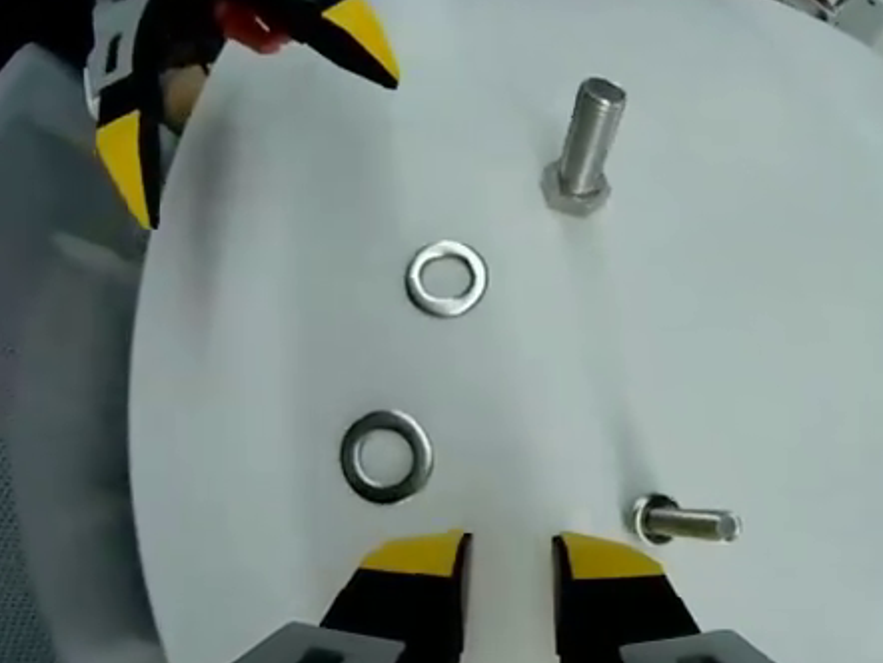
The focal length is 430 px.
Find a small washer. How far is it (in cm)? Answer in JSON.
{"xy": [436, 306], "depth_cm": 17.3}
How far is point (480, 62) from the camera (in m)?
0.233
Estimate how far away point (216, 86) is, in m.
0.227
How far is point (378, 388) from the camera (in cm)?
16.2
